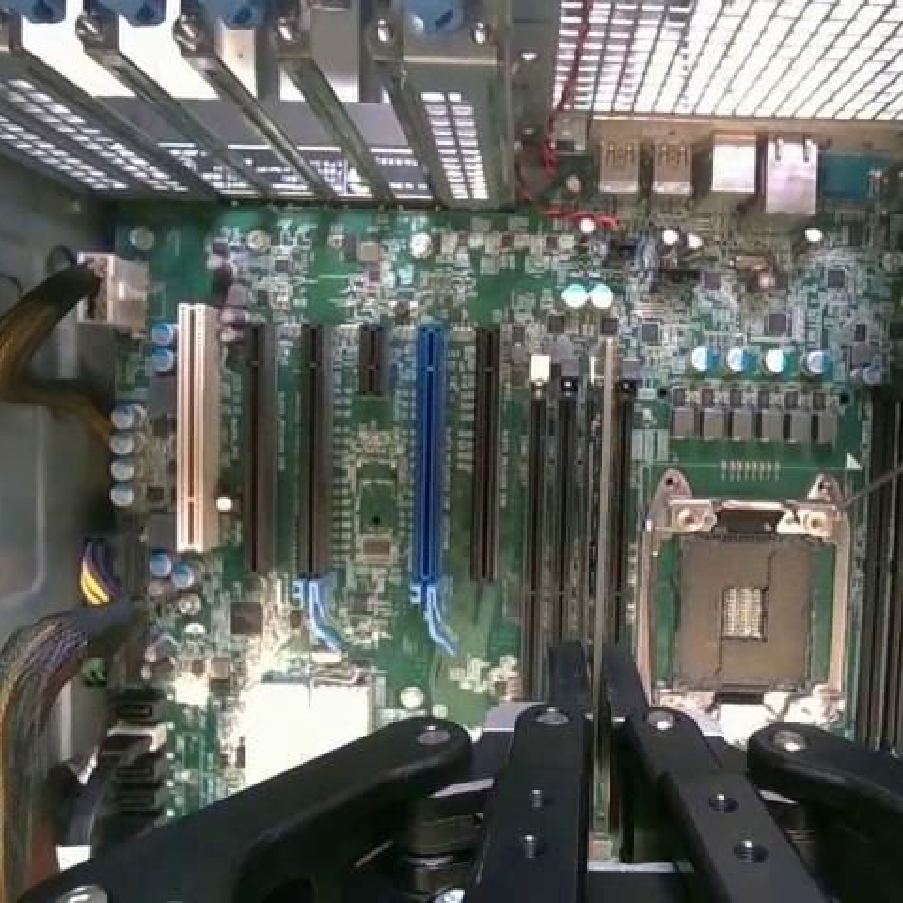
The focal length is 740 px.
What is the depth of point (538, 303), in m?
0.26
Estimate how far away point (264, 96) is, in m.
0.18
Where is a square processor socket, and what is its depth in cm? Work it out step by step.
Position in the image: (744, 587)
Opposite edges: (744, 540), (744, 687)
Apparent span = 687 - 540 = 147 px
Actual span: about 5.4 cm
Depth = focal length * actual span / apparent span = 740 * 5.4 / 147 = 27.2 cm
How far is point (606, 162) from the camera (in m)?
0.25
